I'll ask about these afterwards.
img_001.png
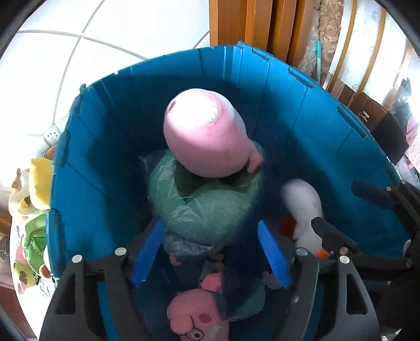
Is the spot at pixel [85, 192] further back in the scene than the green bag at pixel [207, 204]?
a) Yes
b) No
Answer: b) No
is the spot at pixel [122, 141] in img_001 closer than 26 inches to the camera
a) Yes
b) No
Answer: a) Yes
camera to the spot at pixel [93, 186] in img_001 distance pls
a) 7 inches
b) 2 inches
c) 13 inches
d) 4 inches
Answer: a) 7 inches
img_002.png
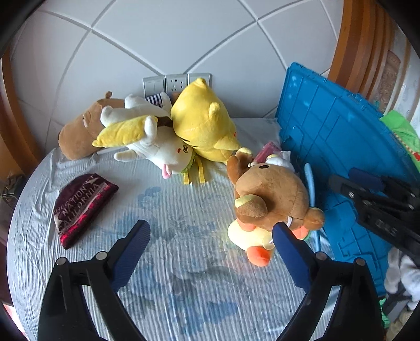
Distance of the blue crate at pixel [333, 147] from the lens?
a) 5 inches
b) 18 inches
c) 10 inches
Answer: c) 10 inches
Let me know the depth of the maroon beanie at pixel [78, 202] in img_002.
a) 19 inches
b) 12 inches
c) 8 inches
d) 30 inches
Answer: b) 12 inches
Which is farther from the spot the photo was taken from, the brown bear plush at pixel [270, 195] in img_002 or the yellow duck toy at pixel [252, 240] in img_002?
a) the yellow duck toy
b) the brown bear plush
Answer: a) the yellow duck toy
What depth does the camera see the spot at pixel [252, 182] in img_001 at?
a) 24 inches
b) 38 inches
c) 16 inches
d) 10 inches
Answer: d) 10 inches
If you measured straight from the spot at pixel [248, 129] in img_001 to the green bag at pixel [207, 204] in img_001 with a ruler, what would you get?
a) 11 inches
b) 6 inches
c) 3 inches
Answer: a) 11 inches
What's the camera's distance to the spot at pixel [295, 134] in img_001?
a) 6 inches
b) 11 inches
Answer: b) 11 inches
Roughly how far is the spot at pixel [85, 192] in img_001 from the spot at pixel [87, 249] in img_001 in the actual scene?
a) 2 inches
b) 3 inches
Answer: b) 3 inches
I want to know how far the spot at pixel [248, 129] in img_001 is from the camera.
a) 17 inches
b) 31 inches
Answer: a) 17 inches
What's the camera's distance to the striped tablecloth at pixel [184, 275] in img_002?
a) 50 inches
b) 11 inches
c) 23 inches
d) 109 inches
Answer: b) 11 inches
